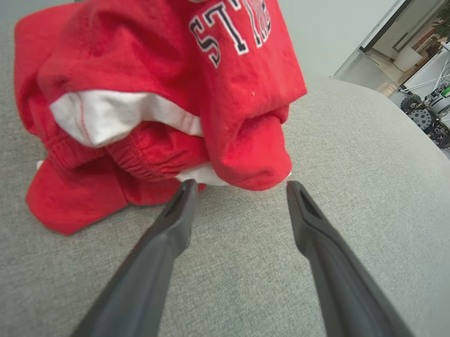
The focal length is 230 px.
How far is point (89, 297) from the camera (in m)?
0.123
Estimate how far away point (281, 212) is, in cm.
21.3
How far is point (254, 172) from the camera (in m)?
0.115
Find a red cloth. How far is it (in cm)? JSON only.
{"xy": [198, 53], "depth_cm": 9.9}
